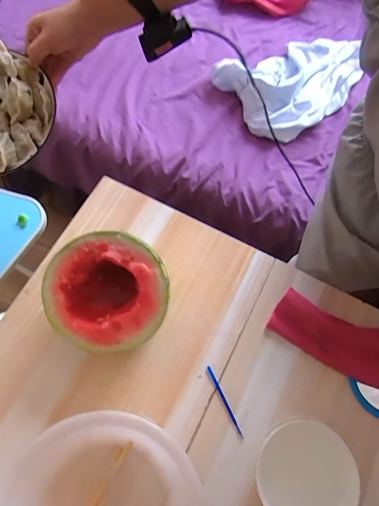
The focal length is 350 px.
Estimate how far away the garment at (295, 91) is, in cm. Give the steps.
Opposite edges: (211, 81), (360, 43)
True span parallel to the image plane ≈ 35.6 cm
Apparent span = sqrt((360 - 211)^2 + (81 - 43)^2) = 154 px
Distance = focal length * true span / apparent span = 350 * 35.6 / 154 = 80.9 cm
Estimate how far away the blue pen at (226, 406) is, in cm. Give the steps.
Opposite edges: (207, 365), (242, 438)
True span parallel to the image plane ≈ 12.1 cm
Apparent span = sqrt((242 - 207)^2 + (438 - 365)^2) = 81 px
Distance = focal length * true span / apparent span = 350 * 12.1 / 81 = 52.3 cm
